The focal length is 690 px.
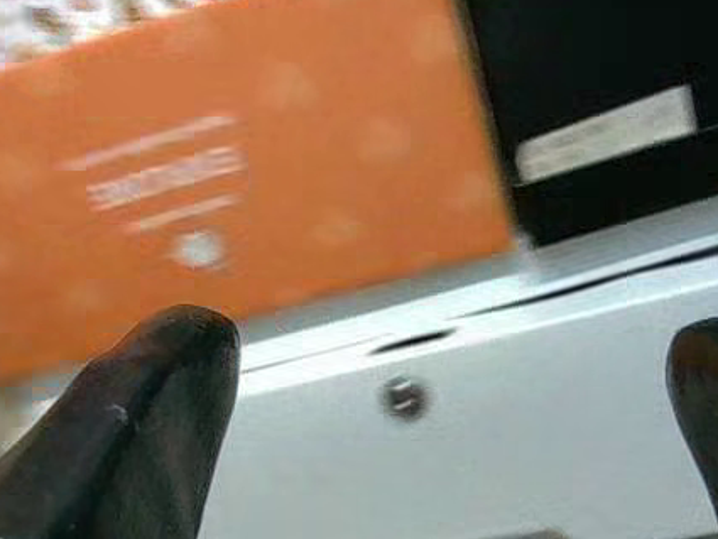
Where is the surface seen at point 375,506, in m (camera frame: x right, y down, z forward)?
(0.009, 0.125, 0.355)

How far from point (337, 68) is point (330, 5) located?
0.92 inches

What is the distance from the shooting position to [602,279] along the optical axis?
30.9 centimetres

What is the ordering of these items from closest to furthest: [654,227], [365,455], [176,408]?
[176,408], [654,227], [365,455]

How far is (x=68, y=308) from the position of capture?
0.34 meters

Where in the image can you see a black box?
(681, 34)

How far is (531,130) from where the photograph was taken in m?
0.28

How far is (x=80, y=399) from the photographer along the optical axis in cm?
6.9

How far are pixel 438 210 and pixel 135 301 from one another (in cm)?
14.9

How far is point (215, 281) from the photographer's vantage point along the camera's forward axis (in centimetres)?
32.4

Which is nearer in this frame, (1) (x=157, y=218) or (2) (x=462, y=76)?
(2) (x=462, y=76)

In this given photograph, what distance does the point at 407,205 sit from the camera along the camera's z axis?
30.0 cm

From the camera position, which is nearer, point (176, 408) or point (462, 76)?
point (176, 408)

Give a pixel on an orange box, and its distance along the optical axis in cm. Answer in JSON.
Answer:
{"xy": [191, 188], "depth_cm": 30.7}

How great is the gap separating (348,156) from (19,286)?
6.70 inches

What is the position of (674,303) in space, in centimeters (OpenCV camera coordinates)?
(13.8, 1.5, 28.9)

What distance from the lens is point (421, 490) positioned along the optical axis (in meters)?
0.35

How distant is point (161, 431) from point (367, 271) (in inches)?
9.66

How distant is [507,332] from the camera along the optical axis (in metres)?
0.30
